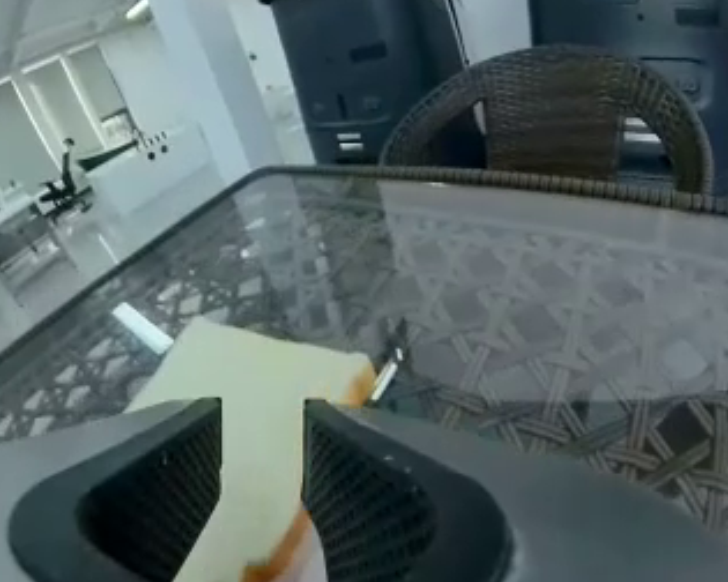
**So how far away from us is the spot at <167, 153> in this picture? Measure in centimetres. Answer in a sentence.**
By my estimate, the spot at <167, 153> is 366.5 cm from the camera.

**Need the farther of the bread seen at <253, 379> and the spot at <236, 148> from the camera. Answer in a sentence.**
Of the bread seen at <253, 379> and the spot at <236, 148>, the more remote from the camera is the spot at <236, 148>.

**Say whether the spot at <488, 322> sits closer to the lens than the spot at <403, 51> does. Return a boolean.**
true

